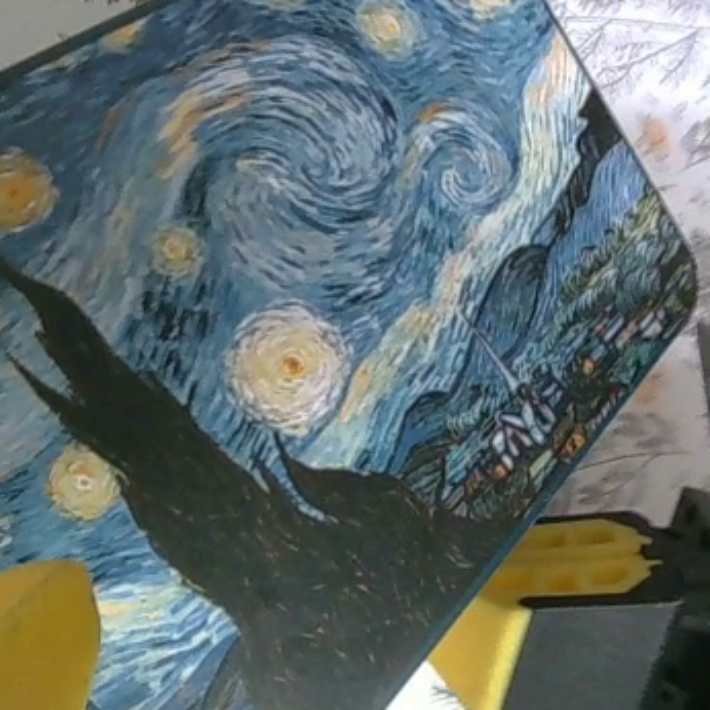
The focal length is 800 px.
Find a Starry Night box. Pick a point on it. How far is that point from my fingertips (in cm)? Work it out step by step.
Where the fingertips would meet: at (418, 591), depth ≈ 9.4 cm
Starry Night box: at (247, 306), depth ≈ 14.7 cm
Forward = object depth - fingertip depth = 14.7 - 9.4 = 5.3 cm
Right of the fingertips ≈ -3.0 cm
Down from the fingertips ≈ -3.3 cm
Distance = sqrt(forward^2 + right^2 + down^2) = sqrt(5.3^2 + (-3.0)^2 + (-3.3)^2) = 6.9 cm
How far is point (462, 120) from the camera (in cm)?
17.8
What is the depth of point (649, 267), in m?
0.202
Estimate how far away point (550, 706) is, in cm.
18.9
